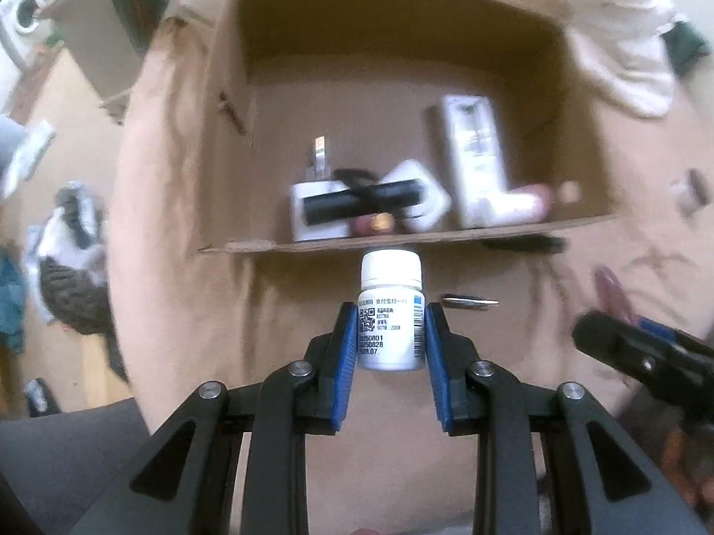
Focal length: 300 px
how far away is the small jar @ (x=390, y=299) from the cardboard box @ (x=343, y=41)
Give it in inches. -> approximately 9.0 inches
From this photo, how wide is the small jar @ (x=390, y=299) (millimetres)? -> approximately 25 millimetres
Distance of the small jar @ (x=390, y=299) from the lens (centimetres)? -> approximately 11.0 centimetres
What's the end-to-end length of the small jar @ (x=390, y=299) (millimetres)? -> approximately 47 millimetres
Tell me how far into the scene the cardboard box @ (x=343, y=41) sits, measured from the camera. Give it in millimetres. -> approximately 228 millimetres
